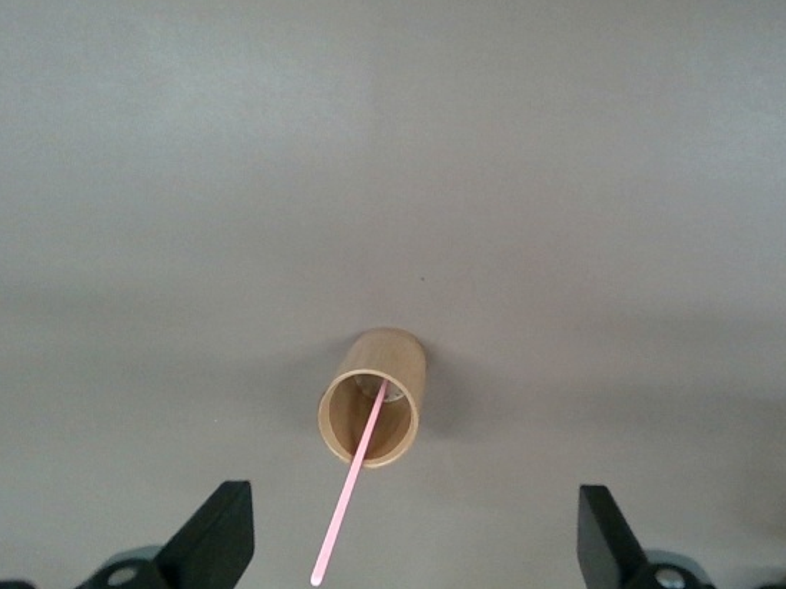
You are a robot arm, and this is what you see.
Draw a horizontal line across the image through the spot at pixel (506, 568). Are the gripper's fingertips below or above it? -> Above
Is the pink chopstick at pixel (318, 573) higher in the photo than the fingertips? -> No
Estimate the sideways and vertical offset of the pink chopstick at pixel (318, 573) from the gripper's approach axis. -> Left 8.0 centimeters, down 14.8 centimeters
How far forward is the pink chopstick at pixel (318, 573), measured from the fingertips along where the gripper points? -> 18.8 centimeters
